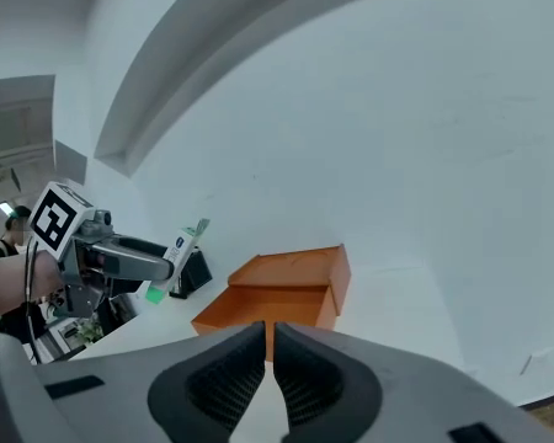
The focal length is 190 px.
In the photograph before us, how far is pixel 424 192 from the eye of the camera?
33.4cm

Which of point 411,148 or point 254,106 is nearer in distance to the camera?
point 411,148

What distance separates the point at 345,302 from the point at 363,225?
0.574 ft

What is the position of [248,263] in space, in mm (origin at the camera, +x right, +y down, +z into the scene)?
(-81, 120, 512)

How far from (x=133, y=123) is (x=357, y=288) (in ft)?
3.78

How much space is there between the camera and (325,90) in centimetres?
36.9

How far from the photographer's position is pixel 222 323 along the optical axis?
1.163 feet

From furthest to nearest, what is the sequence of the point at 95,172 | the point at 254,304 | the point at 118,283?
the point at 95,172, the point at 254,304, the point at 118,283

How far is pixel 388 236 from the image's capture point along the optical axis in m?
0.39

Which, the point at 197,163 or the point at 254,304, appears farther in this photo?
the point at 197,163

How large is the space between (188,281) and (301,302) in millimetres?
465

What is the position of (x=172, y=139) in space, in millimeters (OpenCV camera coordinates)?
(-407, -330, 644)

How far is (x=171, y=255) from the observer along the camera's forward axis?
0.718 feet

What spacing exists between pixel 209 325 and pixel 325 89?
566 millimetres

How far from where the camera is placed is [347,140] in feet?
1.25

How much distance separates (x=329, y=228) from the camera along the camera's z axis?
450 mm

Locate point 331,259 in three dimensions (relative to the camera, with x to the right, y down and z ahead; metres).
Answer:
(0.120, 0.081, 0.393)

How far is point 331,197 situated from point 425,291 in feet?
0.91

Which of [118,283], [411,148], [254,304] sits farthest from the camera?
[254,304]

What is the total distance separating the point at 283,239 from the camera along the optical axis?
1.701 ft

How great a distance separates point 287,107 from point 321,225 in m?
0.30

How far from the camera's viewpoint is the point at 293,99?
1.333ft

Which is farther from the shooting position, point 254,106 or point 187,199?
point 187,199
